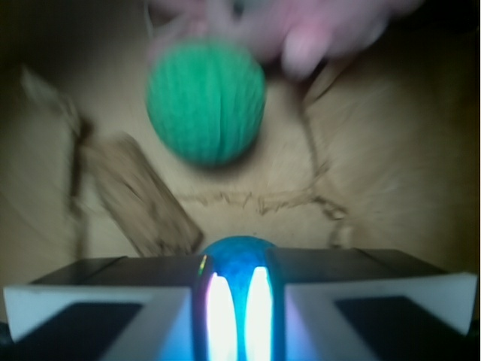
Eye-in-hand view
For the green ball at <206, 92>, the width is 3.6 centimetres.
